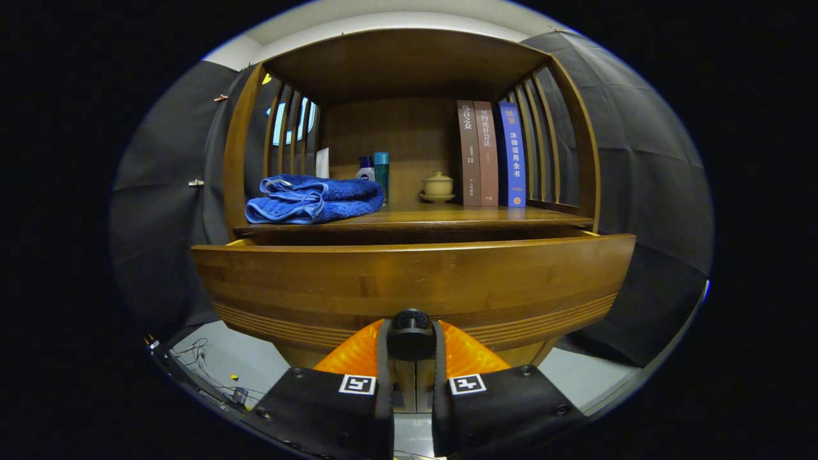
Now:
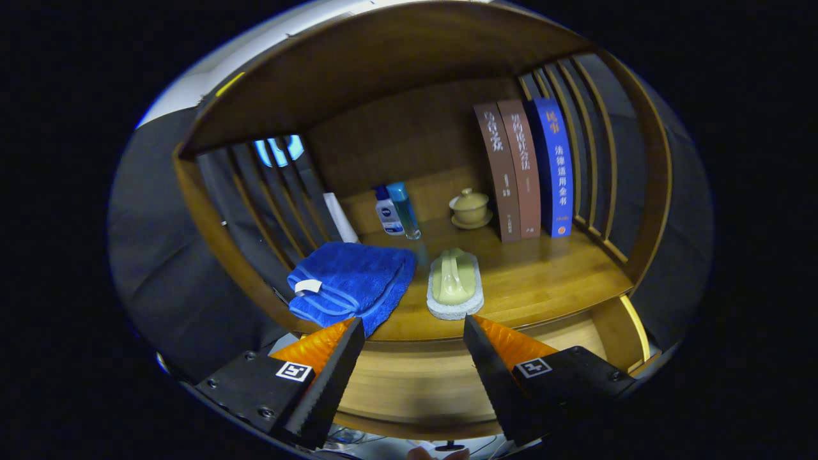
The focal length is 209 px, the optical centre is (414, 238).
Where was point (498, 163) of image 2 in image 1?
[467, 138]
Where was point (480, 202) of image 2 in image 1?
[448, 178]
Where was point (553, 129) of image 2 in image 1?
[510, 121]
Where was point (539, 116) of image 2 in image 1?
[500, 111]
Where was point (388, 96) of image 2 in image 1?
[397, 98]
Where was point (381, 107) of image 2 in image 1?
[389, 105]
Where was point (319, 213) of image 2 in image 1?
[307, 167]
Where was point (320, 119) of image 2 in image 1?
[341, 101]
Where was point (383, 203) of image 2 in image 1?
[364, 170]
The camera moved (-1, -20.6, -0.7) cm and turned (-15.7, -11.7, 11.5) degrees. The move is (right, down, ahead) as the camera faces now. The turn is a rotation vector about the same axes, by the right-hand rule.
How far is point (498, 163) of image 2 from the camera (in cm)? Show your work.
Same point in image 1: (467, 138)
Lens distortion: too large to triangulate
Estimated depth ≈ 26.2 cm
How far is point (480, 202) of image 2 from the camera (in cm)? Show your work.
Same point in image 1: (448, 178)
Lens distortion: too large to triangulate
Estimated depth ≈ 37.6 cm
